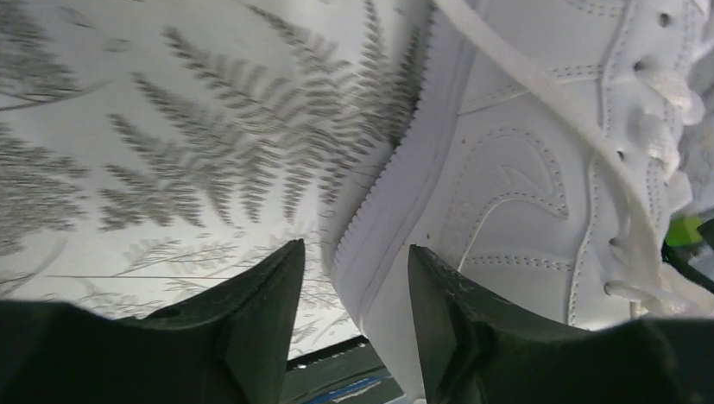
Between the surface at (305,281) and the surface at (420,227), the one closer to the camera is the surface at (420,227).
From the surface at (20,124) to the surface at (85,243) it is 5.5 cm.
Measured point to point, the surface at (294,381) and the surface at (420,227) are 20.2 cm apart.
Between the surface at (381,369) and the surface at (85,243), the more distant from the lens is the surface at (381,369).
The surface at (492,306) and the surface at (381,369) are 27.9 cm apart.
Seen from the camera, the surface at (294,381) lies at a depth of 28.8 cm.
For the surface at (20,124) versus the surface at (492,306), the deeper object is the surface at (20,124).
